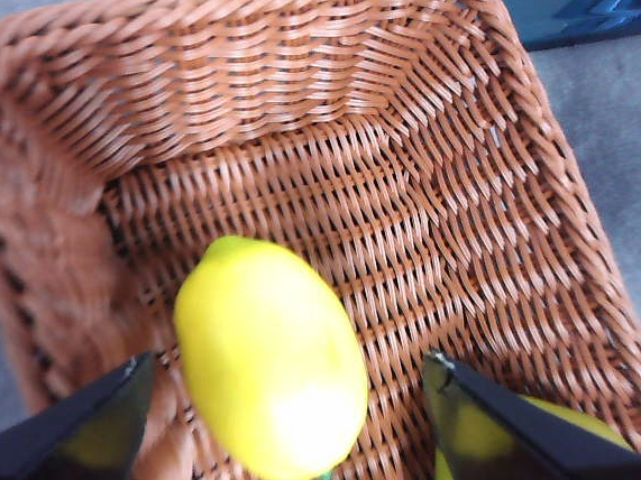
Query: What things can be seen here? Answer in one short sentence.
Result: A yellow lemon, a brown wicker basket, part of another yellow object, dark gripper fingers and a grey surface are in view.
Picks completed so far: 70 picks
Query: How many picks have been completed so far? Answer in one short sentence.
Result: 70 picks have been completed so far.
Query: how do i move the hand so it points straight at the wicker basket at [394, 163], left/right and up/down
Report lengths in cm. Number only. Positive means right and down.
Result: [4.8, -3.3]
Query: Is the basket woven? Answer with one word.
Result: Yes
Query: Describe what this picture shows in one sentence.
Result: A gripper reaches into a brown woven basket holding a bright yellow lemon, with another yellow object partly visible near the edge.
